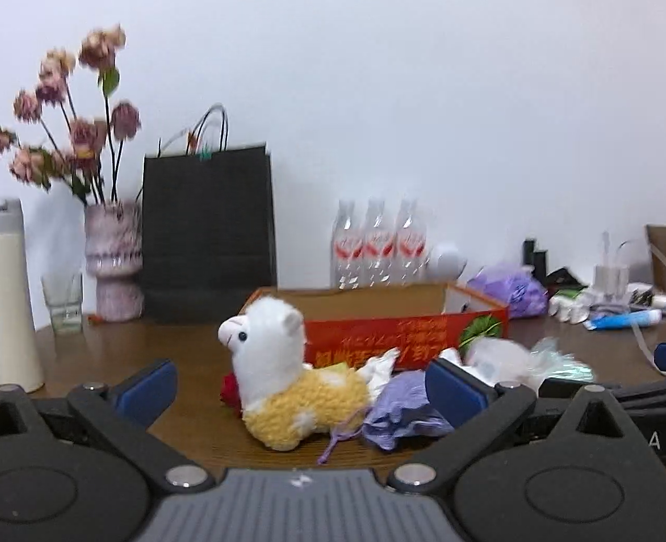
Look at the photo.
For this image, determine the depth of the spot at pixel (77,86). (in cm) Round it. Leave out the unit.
72

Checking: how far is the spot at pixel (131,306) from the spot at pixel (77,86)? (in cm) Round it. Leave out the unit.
57

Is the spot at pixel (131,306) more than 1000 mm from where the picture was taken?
no

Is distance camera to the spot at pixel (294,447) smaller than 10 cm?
no

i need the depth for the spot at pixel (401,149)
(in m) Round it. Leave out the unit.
0.78

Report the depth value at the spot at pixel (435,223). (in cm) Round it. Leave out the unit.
81

